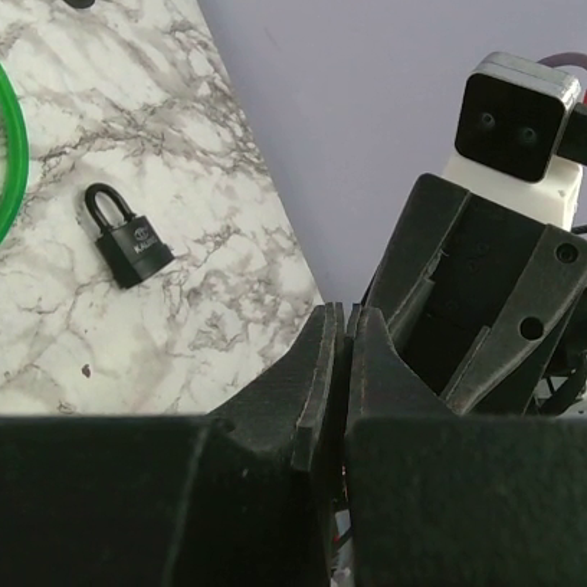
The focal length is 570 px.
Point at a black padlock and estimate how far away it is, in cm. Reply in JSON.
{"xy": [133, 249], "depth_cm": 46.0}
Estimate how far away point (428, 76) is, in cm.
77.7
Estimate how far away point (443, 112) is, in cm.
78.0
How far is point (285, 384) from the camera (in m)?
0.09
